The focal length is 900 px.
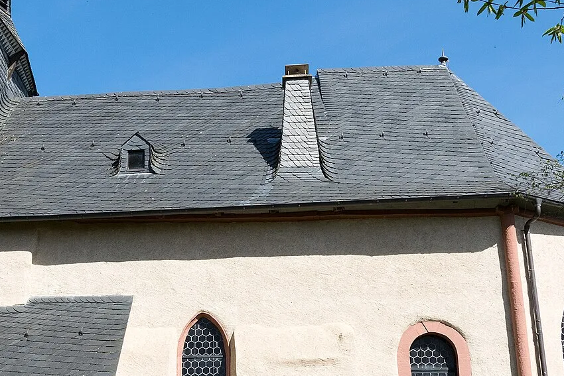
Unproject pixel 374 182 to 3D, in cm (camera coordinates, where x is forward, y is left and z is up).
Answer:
(1432, -141, 8)

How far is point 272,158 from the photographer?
15.3 m

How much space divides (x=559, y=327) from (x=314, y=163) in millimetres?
4428

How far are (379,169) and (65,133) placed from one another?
6098 millimetres

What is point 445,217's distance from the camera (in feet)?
45.9

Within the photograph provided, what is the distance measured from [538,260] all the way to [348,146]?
3.55 metres

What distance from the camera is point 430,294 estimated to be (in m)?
13.7

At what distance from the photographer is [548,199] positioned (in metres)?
13.7

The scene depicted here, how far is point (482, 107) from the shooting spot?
56.4ft

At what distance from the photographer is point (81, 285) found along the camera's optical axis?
1380cm

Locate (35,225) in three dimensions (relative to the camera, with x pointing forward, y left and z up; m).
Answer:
(13.97, 3.90, -0.59)

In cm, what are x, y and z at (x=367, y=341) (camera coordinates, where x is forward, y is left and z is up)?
(1342, -123, -224)

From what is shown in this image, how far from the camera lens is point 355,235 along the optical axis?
14002mm

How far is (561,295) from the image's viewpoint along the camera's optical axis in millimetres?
14016

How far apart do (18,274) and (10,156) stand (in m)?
3.23

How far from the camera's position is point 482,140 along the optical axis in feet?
50.7

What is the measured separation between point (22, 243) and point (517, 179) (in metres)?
7.68

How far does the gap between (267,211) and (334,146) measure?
2.25 metres
